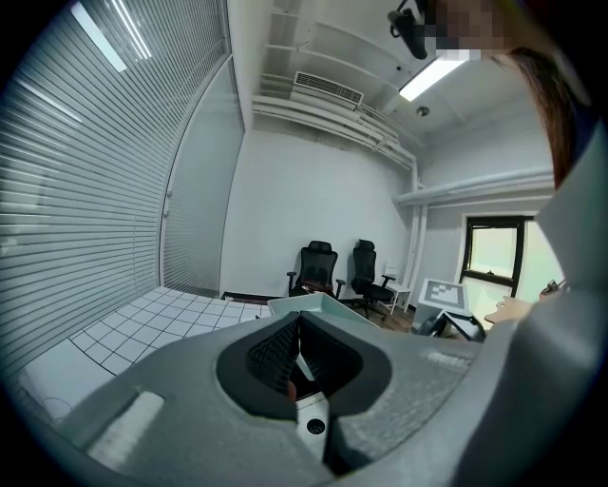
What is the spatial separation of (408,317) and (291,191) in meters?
2.737

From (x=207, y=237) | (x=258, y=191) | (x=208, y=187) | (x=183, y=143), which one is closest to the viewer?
(x=183, y=143)

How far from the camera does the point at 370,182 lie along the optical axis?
7.398ft

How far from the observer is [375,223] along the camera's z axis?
2.313 metres

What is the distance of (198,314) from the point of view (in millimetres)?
399

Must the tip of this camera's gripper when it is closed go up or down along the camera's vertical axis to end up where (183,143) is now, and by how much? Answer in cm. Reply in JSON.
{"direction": "up", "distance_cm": 59.6}

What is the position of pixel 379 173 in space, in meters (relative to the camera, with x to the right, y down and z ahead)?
(1.399, -1.233, 2.296)

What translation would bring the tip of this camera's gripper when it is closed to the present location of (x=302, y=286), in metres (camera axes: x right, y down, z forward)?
(-0.009, 0.499, 1.583)

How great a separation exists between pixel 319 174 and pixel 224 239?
1631 mm

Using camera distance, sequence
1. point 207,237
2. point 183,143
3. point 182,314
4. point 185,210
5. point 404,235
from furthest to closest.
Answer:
point 404,235
point 207,237
point 185,210
point 183,143
point 182,314

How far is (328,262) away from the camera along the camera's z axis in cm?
191.5

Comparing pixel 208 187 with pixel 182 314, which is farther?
pixel 208 187

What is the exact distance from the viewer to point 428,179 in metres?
1.955

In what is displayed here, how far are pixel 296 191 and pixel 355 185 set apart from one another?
99.9 centimetres

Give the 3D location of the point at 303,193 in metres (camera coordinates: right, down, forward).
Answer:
(0.013, -0.695, 2.030)

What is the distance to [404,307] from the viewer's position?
83.14 inches

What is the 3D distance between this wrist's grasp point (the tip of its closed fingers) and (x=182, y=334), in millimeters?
437

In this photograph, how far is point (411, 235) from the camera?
222.6 cm

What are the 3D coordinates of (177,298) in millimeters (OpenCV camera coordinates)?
(-506, 230, 448)

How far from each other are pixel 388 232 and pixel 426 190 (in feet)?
3.131

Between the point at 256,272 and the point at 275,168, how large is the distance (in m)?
1.506

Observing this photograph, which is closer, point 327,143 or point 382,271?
point 327,143

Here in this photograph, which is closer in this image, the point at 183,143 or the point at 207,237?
the point at 183,143

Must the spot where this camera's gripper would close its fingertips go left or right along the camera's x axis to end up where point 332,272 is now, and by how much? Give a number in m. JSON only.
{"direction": "right", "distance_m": 0.385}

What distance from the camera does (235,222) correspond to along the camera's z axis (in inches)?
71.55

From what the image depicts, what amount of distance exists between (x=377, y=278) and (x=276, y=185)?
2.294 meters

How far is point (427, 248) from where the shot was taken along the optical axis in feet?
6.664
